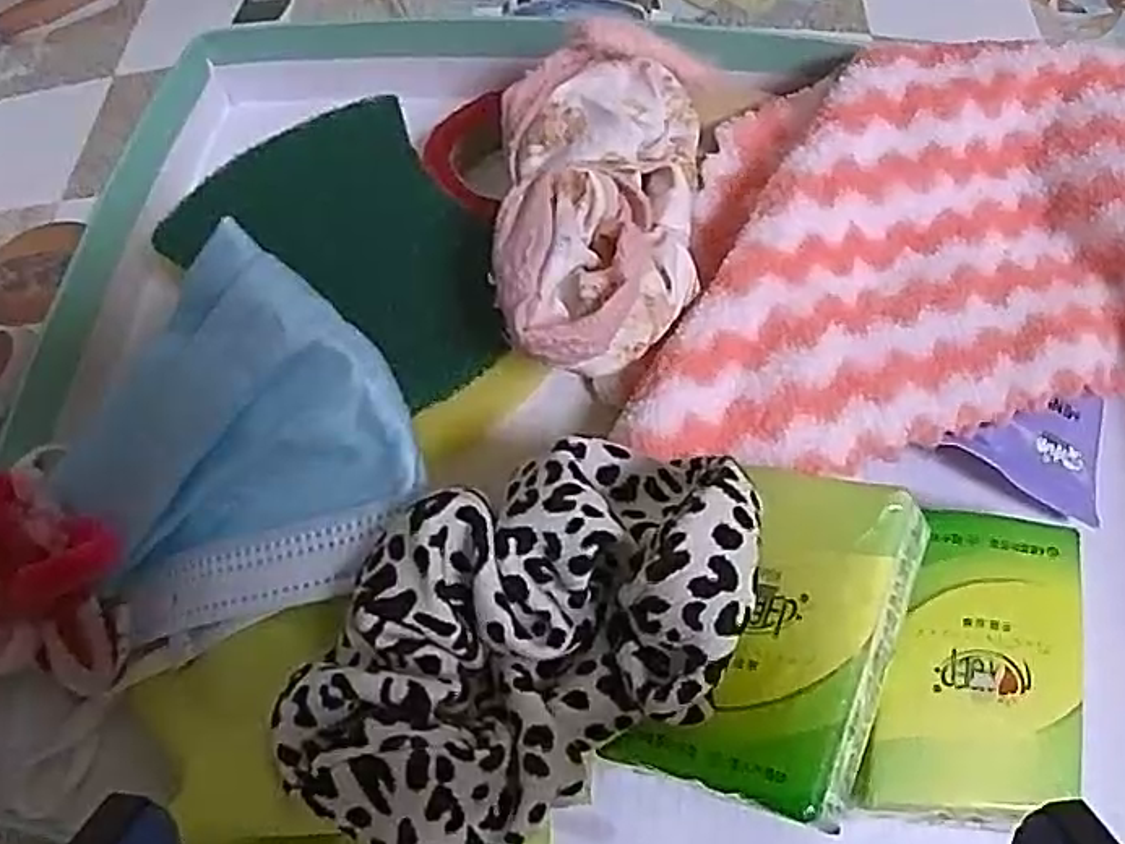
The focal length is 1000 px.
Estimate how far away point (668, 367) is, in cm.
21.6
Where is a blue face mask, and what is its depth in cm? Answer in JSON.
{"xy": [247, 426], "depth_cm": 18.6}
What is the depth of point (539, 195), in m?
0.19
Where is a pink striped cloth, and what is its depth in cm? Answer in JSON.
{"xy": [992, 241], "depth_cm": 22.6}
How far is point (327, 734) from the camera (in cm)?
16.1
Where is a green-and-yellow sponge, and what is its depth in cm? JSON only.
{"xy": [328, 211], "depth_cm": 23.0}
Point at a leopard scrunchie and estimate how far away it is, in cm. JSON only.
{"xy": [520, 646], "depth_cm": 16.8}
